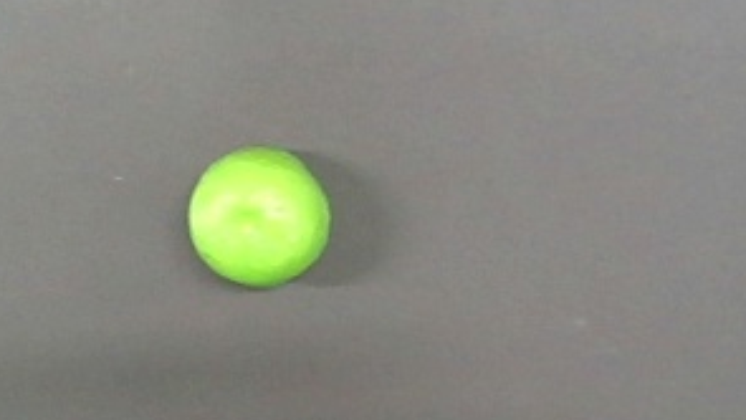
* **apple position in the image:** column 259, row 218
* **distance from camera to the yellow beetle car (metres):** Not in view
